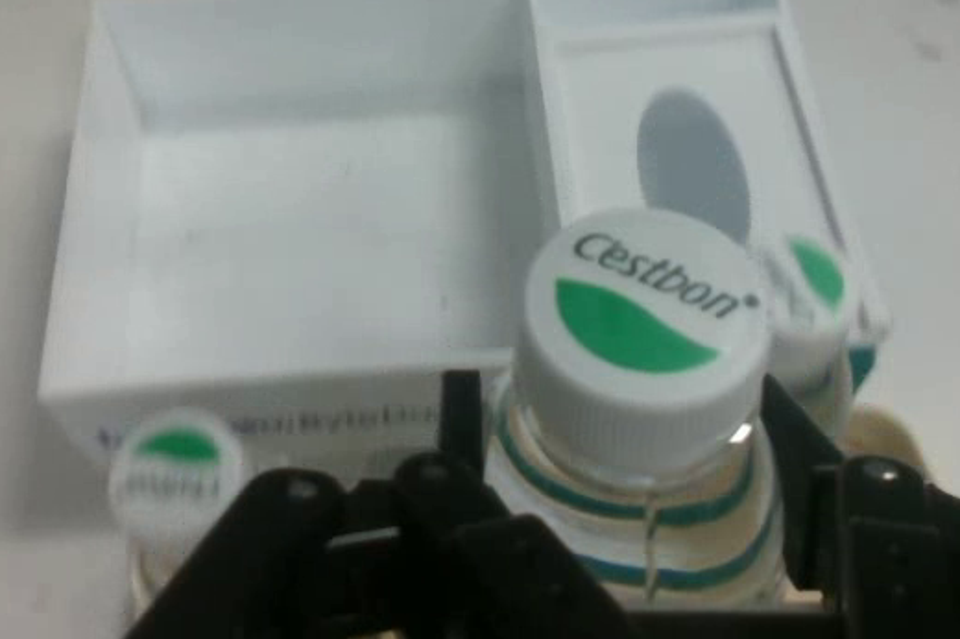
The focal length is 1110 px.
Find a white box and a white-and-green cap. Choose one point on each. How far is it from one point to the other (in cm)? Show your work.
White box: pixel (324, 174), depth ≈ 53.6 cm
White-and-green cap: pixel (645, 338), depth ≈ 14.9 cm
Offset in the image plane ≈ 8.7 cm
Depth offset = 53.6 - 14.9 = 38.7 cm
Distance = √(offset in the image plane² + depth offset²) = √(8.7² + 38.7²) = 39.7 cm
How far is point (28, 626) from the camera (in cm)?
43.2
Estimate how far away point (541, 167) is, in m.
0.480
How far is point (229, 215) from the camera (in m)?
0.527
